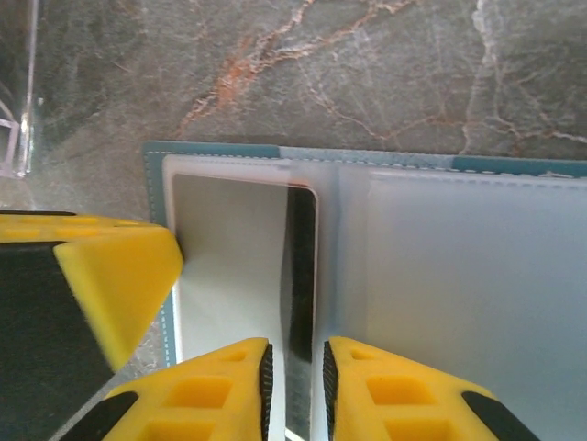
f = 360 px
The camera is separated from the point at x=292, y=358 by 11 cm.
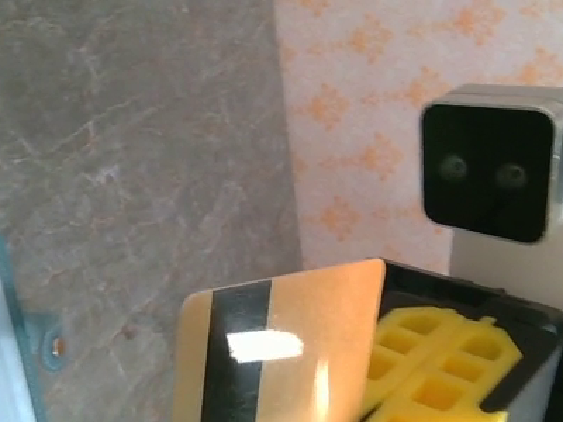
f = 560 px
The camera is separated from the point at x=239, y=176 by 53 cm.
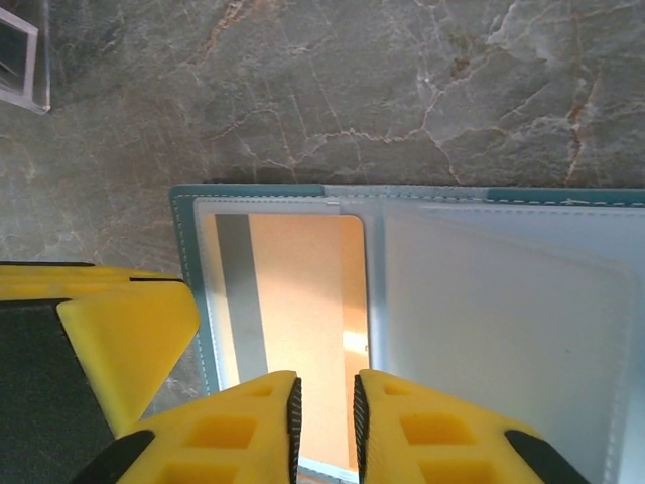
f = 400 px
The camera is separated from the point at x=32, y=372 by 8 cm.
